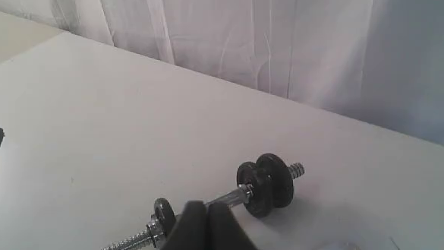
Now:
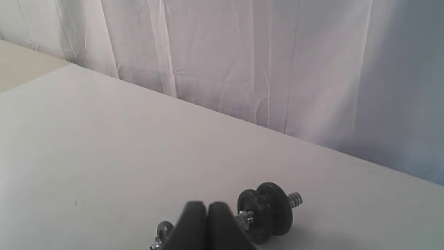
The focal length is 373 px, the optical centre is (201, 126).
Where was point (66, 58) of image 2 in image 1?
[59, 26]
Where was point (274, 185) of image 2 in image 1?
[274, 156]
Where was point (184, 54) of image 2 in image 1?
[179, 17]
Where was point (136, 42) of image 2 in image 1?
[128, 7]
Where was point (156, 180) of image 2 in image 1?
[154, 153]
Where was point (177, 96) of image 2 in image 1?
[175, 63]
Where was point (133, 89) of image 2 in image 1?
[129, 57]
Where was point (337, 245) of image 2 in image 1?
[341, 215]
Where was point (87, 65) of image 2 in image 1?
[80, 33]
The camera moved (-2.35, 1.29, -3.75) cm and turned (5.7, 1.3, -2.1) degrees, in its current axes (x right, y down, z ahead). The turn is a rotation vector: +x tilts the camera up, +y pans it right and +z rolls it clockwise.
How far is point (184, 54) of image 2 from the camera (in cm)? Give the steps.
Same point in image 1: (179, 17)
Lens distortion: small
Without the rotation = (179, 17) rotated by (-5.7, -1.3, 2.1) degrees = (174, 55)
Disparity in x = 174 - 184 = -10 px
Pixels from centre = 174 - 201 = -27 px
Depth = (focal length * move right - pixels from centre * move ahead) / disparity = (373 * (-2.35) - (-27) * (-3.75)) / (-10) = (-876.55 - 101.25) / (-10) = -977.8 / (-10) = 97.8 cm
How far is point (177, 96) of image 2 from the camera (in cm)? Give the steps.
Same point in image 1: (175, 63)
Lens distortion: small
Without the rotation = (175, 63) rotated by (-5.7, -1.3, 2.1) degrees = (168, 100)
Disparity in x = 168 - 177 = -9 px, too small to triangulate
Depth by eye ≈ 109.6 cm
